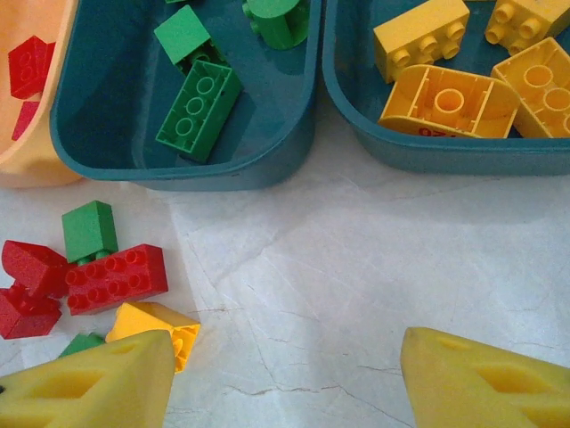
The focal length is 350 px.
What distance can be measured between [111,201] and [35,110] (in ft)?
0.289

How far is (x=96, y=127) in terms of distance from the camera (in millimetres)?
233

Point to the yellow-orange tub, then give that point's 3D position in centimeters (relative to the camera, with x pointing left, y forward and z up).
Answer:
(27, 160), at (16.2, 22.1, 3.5)

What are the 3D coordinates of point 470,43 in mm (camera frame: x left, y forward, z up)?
(-118, 216, 107)

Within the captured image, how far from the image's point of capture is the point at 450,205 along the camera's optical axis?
20.0 centimetres

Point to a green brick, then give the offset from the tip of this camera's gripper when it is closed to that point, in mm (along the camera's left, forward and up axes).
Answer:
[90, 230], offset (137, 154, 24)

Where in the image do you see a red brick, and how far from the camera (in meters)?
(117, 277), 0.227 meters

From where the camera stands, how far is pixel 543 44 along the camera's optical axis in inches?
7.14

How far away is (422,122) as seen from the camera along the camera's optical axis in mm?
169

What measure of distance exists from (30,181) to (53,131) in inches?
2.90

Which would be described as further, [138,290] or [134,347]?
[138,290]

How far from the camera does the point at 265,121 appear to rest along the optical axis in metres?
0.243

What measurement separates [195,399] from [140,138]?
0.615ft

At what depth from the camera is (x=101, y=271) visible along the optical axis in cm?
23.0

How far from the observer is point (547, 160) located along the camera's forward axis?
151 mm

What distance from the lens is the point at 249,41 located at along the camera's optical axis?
0.263 m

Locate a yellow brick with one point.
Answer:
[156, 325]

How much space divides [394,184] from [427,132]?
4.4 centimetres

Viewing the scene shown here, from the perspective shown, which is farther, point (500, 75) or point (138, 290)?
point (138, 290)

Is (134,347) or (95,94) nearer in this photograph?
(134,347)

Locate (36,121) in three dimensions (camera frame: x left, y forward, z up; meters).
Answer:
(0.147, 0.208, 0.056)
